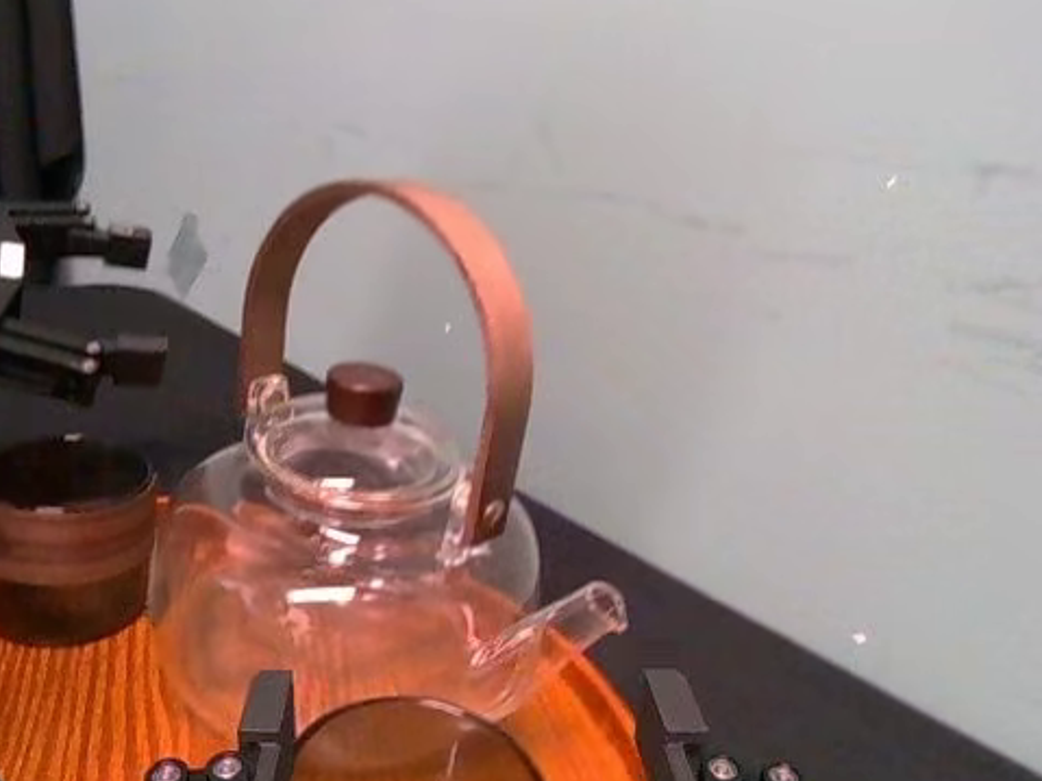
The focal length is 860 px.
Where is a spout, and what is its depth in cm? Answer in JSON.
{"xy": [512, 664], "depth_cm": 27.1}
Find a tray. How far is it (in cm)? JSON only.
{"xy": [68, 721], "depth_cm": 29.4}
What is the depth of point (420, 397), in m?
0.597
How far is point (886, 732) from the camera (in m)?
0.351
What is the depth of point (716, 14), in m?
0.400
